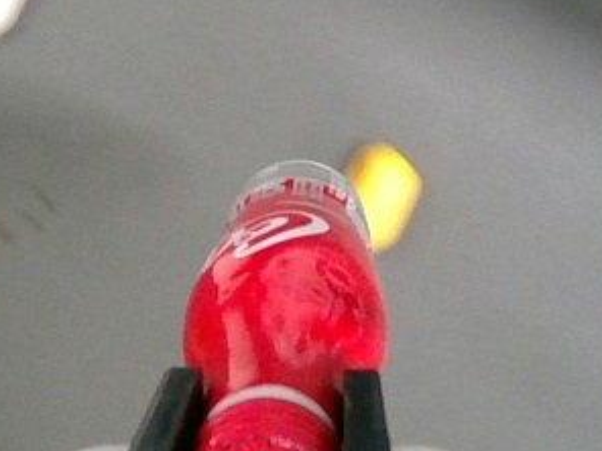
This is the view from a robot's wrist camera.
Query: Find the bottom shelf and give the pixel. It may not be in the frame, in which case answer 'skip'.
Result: skip
